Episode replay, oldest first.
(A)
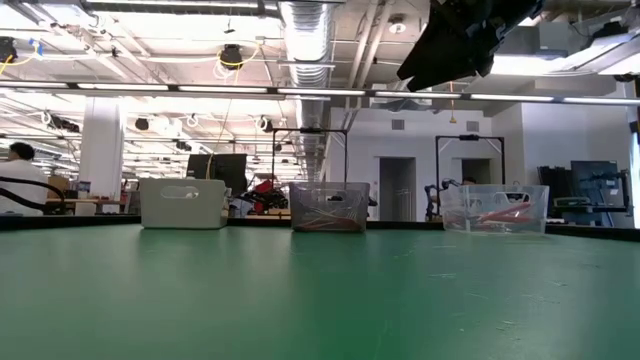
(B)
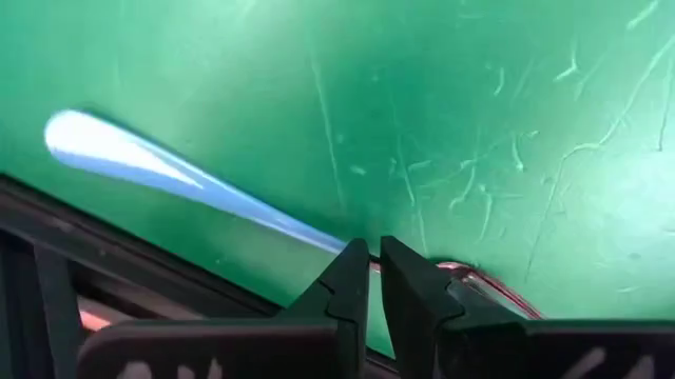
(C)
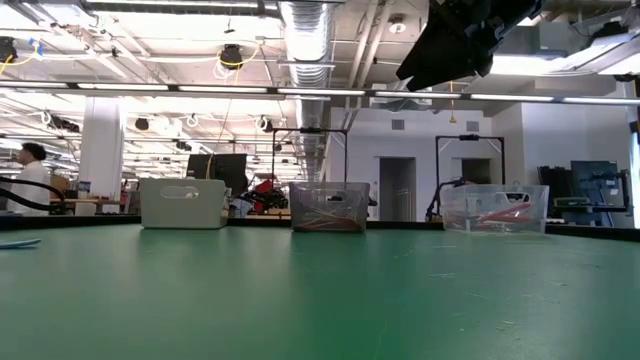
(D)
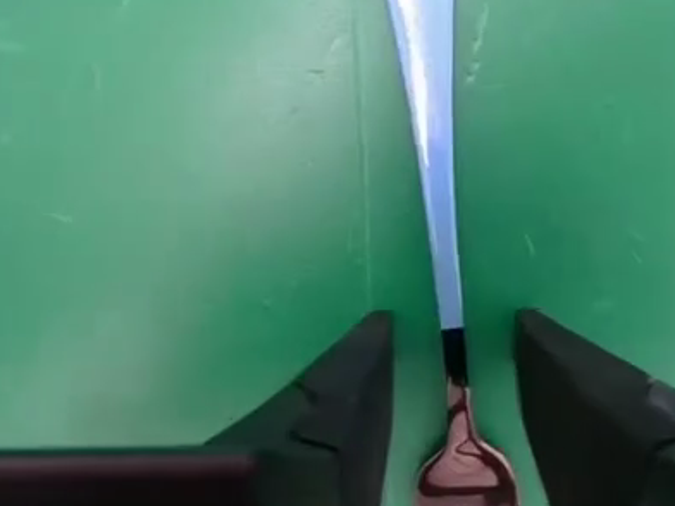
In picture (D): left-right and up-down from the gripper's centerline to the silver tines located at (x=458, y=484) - 0 cm right and 3 cm down
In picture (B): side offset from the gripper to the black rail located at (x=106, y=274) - 9 cm left
